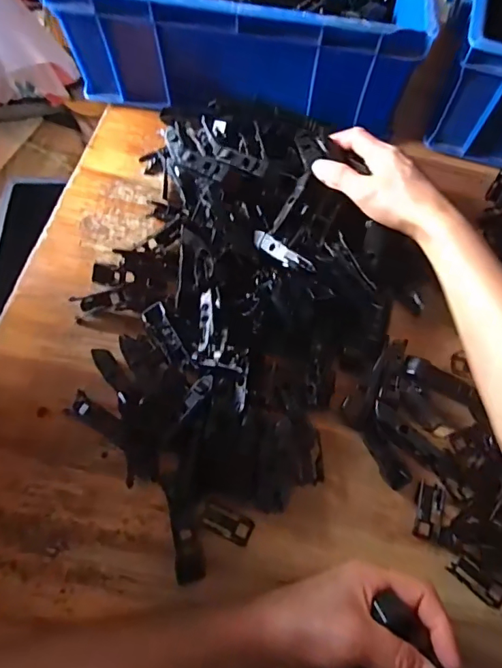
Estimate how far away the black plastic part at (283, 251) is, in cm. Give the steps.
Edges: (254, 232), (313, 272)
Actual size ≈ 5.9 cm
Size in the image = √((313 - 254)² + (272 - 232)²) = 71 px
Focal length ≈ 460 px
Depth = focal length × actual size / size in the image = 460 × 5.9 / 71 = 38.2 cm
